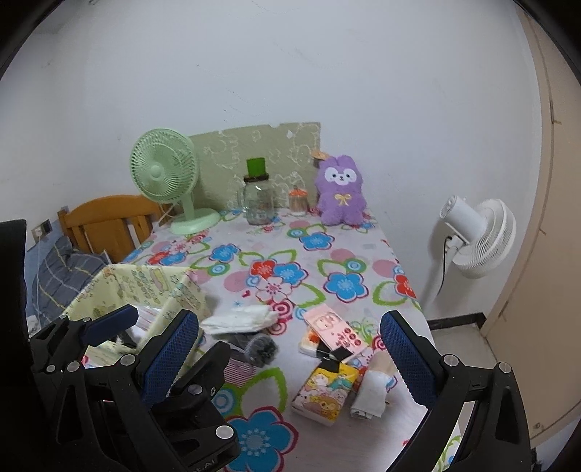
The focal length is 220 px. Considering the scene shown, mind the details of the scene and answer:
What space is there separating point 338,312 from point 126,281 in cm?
36.2

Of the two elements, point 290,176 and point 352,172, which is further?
point 290,176

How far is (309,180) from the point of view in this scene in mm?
698

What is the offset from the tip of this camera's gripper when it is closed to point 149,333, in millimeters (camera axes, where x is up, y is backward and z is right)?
(-52, -59, -145)

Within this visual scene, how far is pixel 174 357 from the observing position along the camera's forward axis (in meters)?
0.079

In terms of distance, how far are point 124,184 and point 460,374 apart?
107.3 cm

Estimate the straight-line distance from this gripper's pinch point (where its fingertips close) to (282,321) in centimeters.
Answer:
21.0

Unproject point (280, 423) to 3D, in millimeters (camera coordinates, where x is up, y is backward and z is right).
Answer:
(-189, -188, -8)

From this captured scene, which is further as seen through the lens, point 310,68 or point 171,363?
point 310,68

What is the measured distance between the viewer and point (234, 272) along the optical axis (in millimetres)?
444

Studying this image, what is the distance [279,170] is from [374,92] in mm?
407

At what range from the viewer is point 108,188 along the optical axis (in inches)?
29.59

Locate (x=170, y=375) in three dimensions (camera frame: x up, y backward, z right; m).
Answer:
(-0.053, -0.073, -0.049)

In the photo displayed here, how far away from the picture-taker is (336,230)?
0.575m

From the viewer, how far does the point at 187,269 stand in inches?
11.31

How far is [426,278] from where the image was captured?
2.758 ft

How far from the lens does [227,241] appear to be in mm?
564

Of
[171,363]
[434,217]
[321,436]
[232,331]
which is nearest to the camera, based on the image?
[171,363]

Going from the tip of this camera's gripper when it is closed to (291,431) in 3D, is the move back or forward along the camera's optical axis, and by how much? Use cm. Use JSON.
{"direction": "forward", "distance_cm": 5.0}

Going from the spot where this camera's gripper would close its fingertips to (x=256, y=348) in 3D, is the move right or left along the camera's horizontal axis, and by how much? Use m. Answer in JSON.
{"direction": "left", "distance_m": 0.039}

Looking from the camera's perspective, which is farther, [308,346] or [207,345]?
[207,345]

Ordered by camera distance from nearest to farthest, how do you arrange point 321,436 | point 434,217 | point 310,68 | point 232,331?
point 321,436 → point 232,331 → point 310,68 → point 434,217

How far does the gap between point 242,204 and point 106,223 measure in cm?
71.0

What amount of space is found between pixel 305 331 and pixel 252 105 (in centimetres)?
64.7

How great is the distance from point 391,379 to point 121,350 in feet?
1.013

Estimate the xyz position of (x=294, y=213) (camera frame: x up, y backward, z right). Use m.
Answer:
(0.110, -0.682, 0.018)

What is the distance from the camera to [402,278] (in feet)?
1.272
